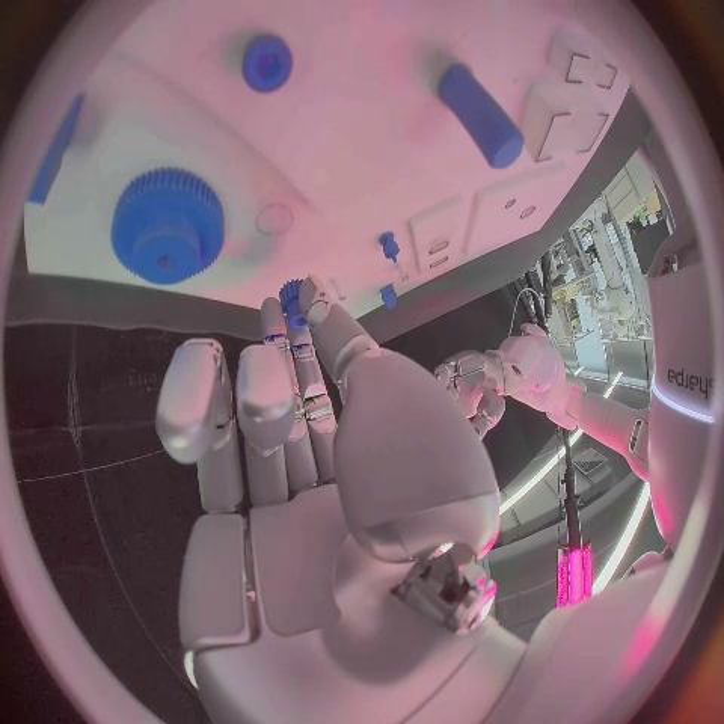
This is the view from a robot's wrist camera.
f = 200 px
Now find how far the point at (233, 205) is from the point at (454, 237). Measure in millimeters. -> 204
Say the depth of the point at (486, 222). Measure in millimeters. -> 169
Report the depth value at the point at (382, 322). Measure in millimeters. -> 459
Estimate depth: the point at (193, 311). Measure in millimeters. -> 149
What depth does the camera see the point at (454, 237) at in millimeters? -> 188
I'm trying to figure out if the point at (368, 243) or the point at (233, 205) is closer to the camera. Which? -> point at (233, 205)
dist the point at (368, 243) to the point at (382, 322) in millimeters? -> 295
